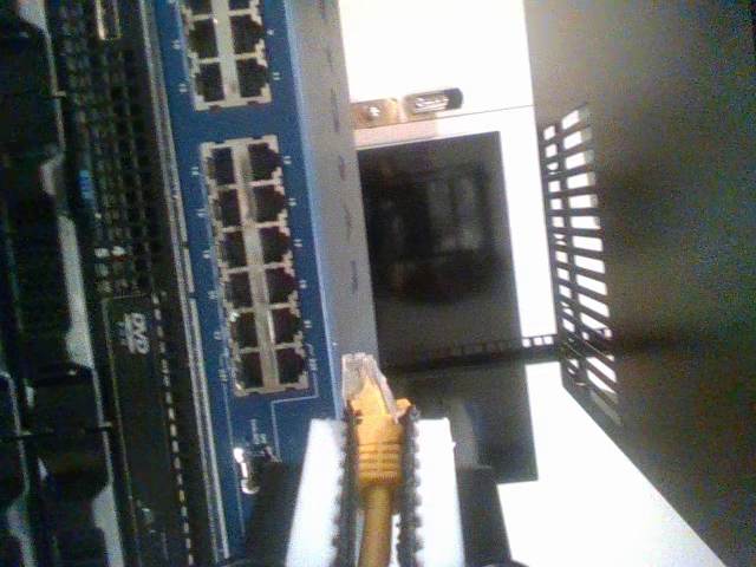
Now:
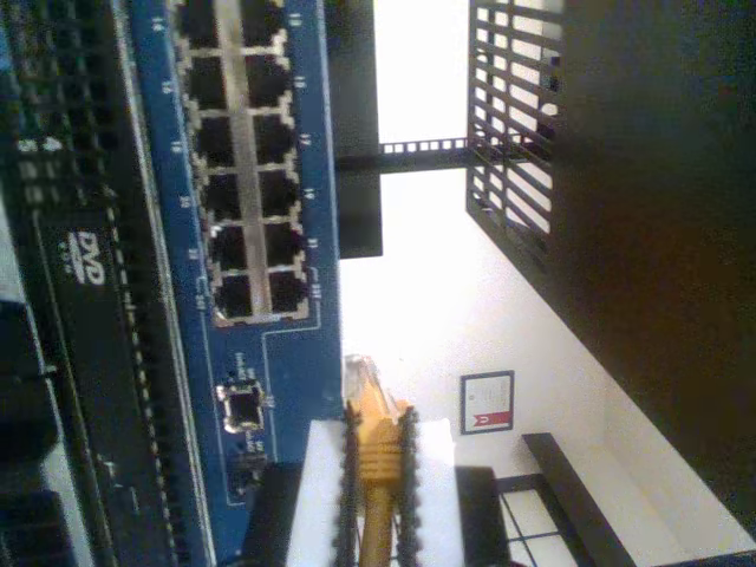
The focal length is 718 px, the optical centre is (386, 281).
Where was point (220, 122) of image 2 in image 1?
[237, 235]
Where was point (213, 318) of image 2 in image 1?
[233, 388]
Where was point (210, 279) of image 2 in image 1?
[231, 356]
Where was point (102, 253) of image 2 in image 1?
[147, 328]
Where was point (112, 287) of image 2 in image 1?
[153, 355]
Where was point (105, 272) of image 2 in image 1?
[149, 343]
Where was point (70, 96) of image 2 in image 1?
[131, 218]
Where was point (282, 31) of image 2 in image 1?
[279, 168]
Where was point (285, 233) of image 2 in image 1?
[286, 317]
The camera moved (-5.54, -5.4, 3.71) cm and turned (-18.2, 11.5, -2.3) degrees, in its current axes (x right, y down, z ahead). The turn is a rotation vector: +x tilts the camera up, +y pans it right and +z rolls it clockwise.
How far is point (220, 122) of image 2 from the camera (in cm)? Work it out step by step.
Match in image 1: (237, 235)
Lens distortion: small
With the camera's turn undone = (237, 235) rotated by (18.2, -11.5, 2.3) degrees = (65, -30)
Parallax in x = 65 − 220 = -155 px
Pixels from centre = 65 − 386 = -321 px
Depth = (focal length × move right − pixels from centre × move ahead) ÷ parallax = (718 × (-5.54) − (-321) × 3.71) ÷ (-155) = (-3977.72 − (-1190.91)) ÷ (-155) = -2786.81 ÷ (-155) = 18.0 cm
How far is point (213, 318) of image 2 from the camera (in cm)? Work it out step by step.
Match in image 1: (233, 388)
Lens distortion: small
With the camera's turn undone = (233, 388) rotated by (18.2, -11.5, 2.3) degrees = (71, 147)
Parallax in y = 147 − 318 = -171 px
Pixels from centre = 147 − 281 = -134 px
Depth = (focal length × move down − pixels from centre × move ahead) ÷ parallax = (718 × (-5.4) − (-134) × 3.71) ÷ (-171) = (-3877.2 − (-497.14)) ÷ (-171) = -3380.06 ÷ (-171) = 19.8 cm
